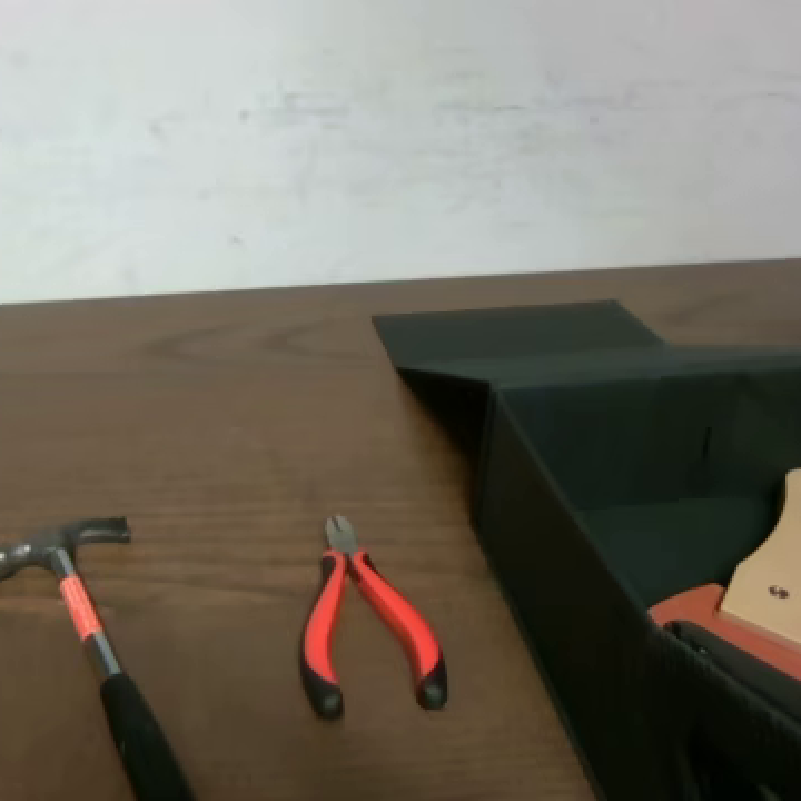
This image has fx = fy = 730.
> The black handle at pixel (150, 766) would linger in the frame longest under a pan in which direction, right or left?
left
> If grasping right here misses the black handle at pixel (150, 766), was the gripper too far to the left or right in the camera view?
right
